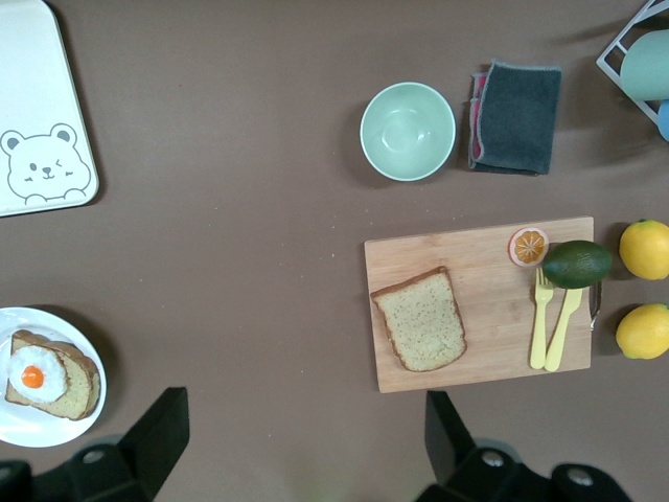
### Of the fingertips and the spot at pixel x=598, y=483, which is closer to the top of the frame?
the fingertips

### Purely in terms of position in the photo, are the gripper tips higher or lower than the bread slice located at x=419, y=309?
lower

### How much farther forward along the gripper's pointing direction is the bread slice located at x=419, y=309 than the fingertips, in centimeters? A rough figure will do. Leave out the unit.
40

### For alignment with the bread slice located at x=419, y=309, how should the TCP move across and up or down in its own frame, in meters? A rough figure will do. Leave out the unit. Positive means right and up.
[+0.13, -0.07]

